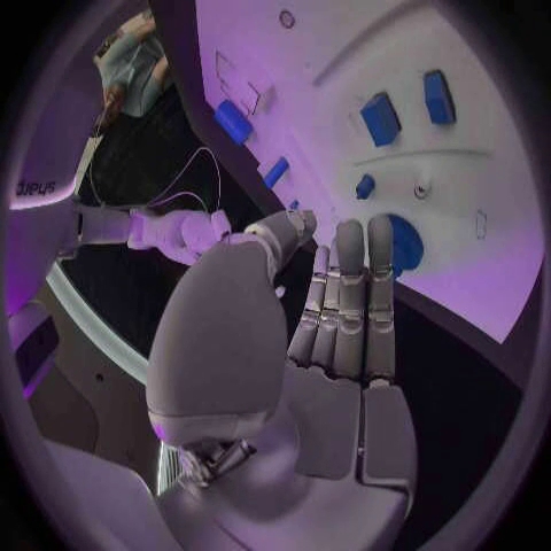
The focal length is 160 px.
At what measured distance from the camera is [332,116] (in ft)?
0.32

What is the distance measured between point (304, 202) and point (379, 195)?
0.479 feet

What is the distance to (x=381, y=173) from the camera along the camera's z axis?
0.353 ft

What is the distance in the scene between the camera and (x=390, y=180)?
104mm

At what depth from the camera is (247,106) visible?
0.14 meters

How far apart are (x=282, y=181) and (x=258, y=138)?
0.08m

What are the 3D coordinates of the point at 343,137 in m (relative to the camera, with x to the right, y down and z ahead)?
(0.057, -0.096, 0.106)

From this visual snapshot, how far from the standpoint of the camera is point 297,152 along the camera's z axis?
0.17 meters

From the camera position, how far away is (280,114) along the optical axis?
0.14 m

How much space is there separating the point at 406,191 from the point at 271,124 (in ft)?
0.55

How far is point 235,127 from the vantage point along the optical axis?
188 millimetres

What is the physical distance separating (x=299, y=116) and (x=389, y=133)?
0.327ft

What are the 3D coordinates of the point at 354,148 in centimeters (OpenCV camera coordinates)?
(6.6, -8.9, 10.8)

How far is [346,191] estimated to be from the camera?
0.17 metres

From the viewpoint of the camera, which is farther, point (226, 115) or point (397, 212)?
point (226, 115)

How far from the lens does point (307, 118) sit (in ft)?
0.40

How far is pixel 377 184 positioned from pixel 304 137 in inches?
3.40

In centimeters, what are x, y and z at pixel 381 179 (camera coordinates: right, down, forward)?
(9.4, -7.0, 11.2)

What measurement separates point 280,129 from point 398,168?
0.14 m
